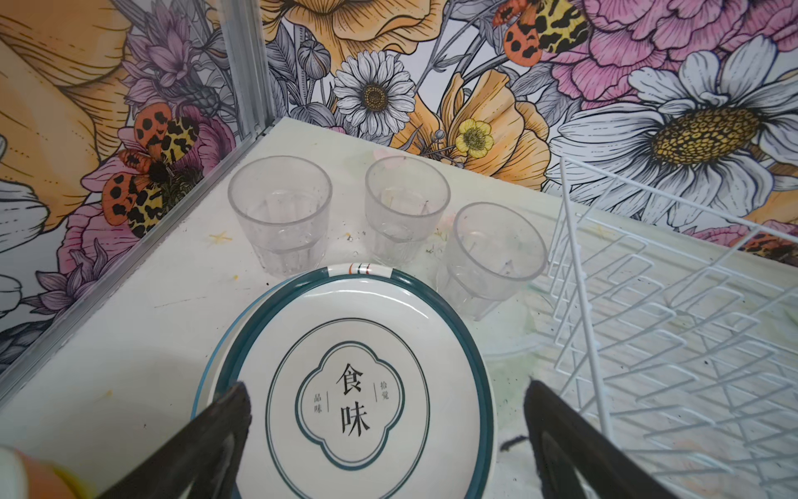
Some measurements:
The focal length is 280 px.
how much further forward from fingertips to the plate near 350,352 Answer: 103 mm
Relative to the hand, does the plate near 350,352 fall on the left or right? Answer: left
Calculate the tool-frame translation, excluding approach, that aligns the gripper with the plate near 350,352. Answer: left: 29 mm, down: 89 mm
